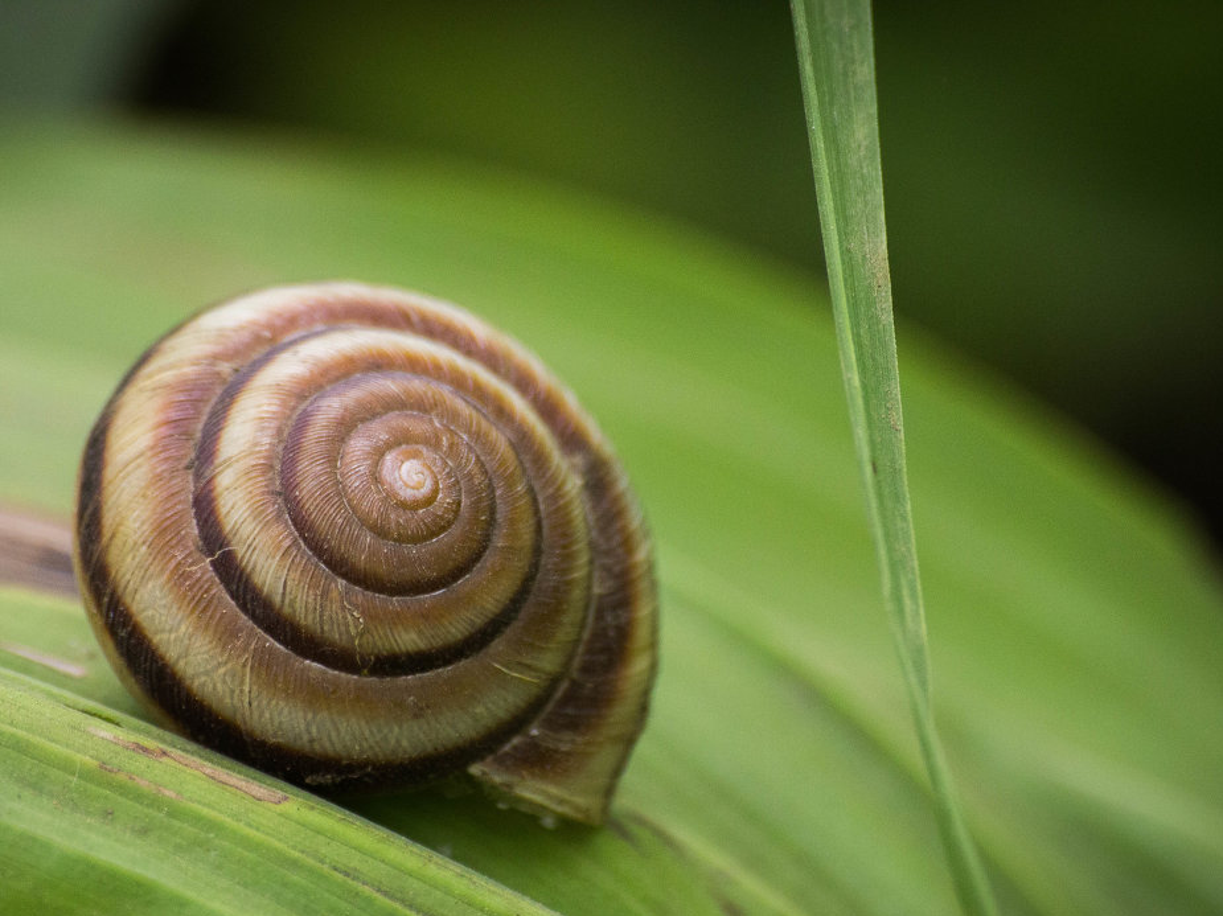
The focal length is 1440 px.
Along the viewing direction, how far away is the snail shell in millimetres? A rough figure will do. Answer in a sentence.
The camera is separated from the snail shell by 50 millimeters.
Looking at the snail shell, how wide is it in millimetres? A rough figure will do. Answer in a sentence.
A grasp on the snail shell requires a jaw opening of about 22 millimeters.
